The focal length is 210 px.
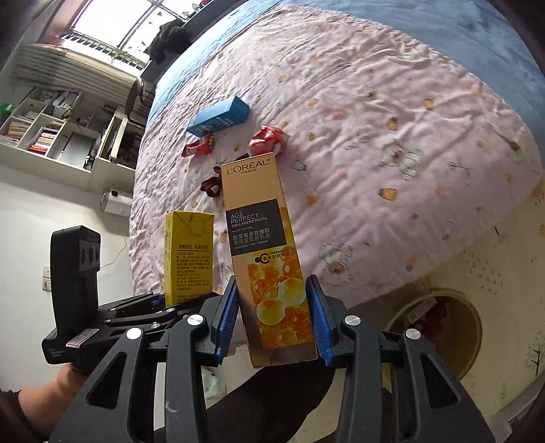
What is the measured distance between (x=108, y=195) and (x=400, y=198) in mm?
1845

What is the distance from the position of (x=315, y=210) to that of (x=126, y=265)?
1.669 meters

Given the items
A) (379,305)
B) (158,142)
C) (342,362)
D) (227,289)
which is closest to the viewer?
(342,362)

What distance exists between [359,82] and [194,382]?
1.270 feet

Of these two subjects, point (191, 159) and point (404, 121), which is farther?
point (191, 159)

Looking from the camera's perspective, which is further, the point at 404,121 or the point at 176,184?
the point at 176,184

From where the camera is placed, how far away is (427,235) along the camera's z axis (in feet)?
0.630

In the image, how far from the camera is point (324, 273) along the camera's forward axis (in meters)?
0.254

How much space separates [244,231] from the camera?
0.373 ft

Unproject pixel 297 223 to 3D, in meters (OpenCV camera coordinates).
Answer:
(0.035, -0.007, 0.286)

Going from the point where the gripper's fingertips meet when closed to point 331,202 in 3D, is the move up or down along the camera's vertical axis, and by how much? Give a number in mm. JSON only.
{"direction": "up", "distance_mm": 70}

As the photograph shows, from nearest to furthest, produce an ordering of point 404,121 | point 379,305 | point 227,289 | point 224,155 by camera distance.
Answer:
point 227,289 → point 404,121 → point 224,155 → point 379,305

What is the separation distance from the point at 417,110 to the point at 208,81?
67.6cm

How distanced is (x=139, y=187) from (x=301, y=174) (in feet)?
2.328

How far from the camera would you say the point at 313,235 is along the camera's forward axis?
269 mm

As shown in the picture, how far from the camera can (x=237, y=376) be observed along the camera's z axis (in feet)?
3.022

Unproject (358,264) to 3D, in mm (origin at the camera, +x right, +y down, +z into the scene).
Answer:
(105, 42, 235)

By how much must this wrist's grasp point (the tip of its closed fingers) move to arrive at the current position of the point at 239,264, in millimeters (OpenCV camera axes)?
(-18, -18, -20)

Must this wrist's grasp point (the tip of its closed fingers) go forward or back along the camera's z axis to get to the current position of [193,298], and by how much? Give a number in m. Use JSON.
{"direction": "forward", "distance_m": 0.033}

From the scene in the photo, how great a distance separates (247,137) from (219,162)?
0.079 meters

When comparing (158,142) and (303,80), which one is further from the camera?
(158,142)

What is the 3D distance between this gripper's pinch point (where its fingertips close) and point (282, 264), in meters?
0.029

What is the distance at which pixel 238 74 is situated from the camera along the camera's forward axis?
0.478 metres

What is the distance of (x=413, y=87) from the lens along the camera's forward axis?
20.2 cm

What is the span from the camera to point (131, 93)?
4.078ft

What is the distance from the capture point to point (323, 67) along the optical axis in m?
0.300

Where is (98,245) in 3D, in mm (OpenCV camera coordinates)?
(-180, 17, 163)
